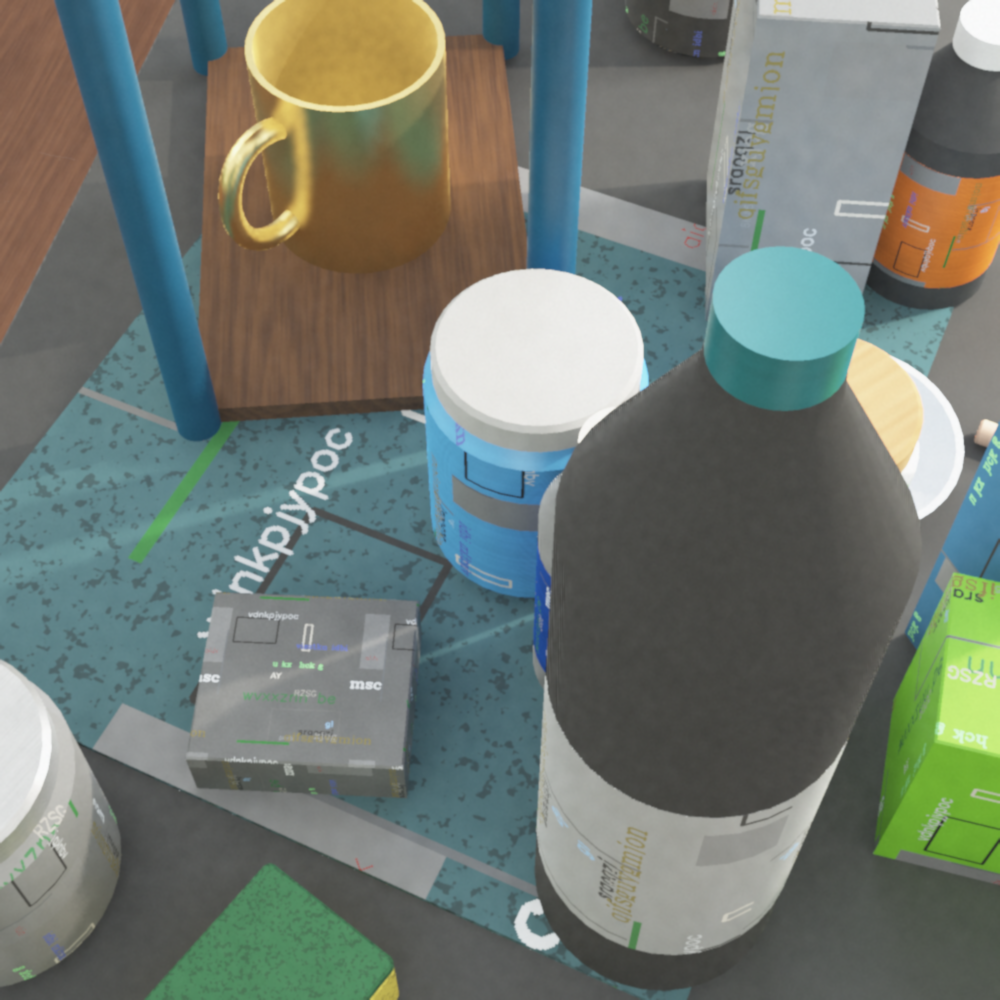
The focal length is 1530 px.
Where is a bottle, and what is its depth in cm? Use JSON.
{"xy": [714, 627], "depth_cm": 33.9}
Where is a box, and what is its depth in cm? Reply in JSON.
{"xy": [307, 695], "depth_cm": 57.0}
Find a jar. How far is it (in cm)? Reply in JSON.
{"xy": [517, 409], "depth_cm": 53.6}
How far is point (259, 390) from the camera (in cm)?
67.4
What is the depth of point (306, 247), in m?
0.708
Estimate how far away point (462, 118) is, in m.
0.772
